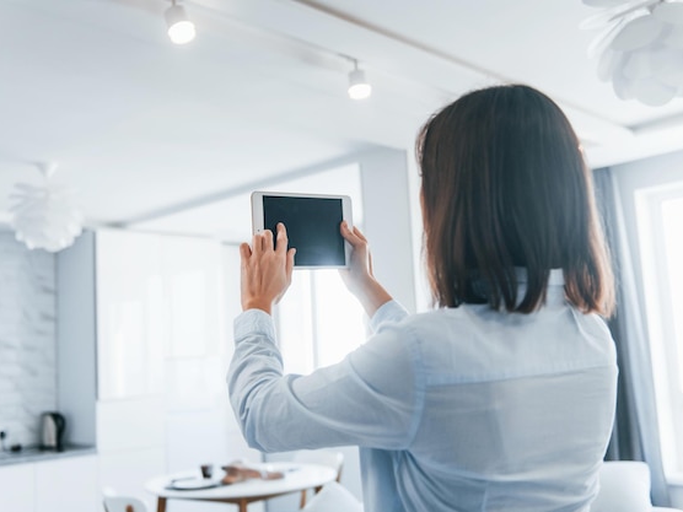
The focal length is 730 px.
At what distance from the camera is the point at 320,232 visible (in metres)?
1.09

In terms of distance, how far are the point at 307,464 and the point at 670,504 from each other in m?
2.13

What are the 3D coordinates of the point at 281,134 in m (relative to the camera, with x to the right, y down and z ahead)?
(-0.30, -0.61, 3.71)

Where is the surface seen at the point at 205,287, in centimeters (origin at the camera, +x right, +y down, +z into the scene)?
(-110, 26, 595)

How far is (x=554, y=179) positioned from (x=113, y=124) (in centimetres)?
294

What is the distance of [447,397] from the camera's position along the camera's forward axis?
0.76 metres

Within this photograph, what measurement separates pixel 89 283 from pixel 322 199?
453 cm

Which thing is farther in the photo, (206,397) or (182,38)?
(206,397)

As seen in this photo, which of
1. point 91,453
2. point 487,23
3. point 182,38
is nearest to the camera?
point 182,38

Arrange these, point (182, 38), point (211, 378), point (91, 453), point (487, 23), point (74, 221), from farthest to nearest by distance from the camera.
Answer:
point (211, 378) > point (91, 453) > point (74, 221) > point (487, 23) > point (182, 38)

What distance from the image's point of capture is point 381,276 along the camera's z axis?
3.89 metres

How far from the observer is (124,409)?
16.9 feet

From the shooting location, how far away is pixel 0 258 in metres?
5.35

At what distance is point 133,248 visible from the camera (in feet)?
17.9

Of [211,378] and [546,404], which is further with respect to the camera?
[211,378]

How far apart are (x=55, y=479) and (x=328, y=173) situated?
2641 millimetres

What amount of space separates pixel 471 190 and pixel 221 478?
3665 millimetres

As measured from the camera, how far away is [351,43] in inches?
99.0

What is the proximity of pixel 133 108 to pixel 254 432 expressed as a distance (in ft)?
8.79

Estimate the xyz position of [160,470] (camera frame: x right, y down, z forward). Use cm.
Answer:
(-131, 156, 531)

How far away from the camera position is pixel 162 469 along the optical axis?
534 centimetres

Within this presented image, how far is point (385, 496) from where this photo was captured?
0.85 m
